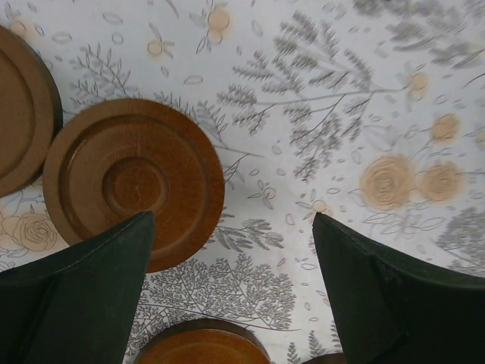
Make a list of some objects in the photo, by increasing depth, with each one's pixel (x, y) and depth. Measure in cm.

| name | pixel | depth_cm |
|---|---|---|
| round brown wooden coaster | [31, 108] | 17.1 |
| round brown wooden coaster | [115, 161] | 18.1 |
| round brown wooden coaster | [203, 340] | 20.5 |

